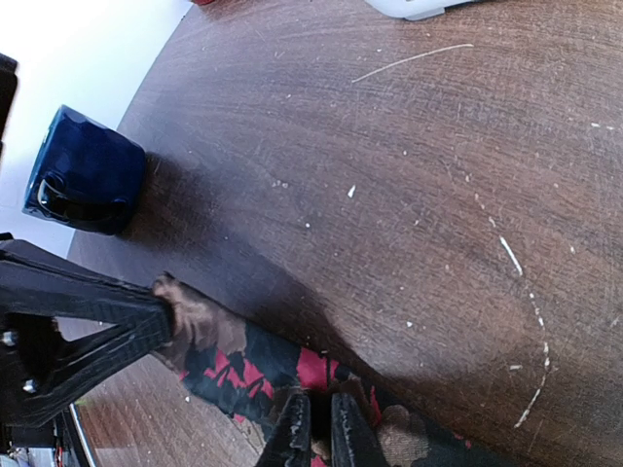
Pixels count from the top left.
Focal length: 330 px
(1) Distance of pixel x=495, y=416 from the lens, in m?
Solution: 0.071 m
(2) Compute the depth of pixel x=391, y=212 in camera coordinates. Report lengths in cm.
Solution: 10.9 cm
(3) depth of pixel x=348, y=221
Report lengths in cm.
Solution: 11.8 cm
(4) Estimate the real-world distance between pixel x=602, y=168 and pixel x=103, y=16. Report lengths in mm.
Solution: 497 mm
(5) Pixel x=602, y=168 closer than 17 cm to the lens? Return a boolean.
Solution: True
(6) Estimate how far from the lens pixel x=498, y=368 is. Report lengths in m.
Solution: 0.075 m
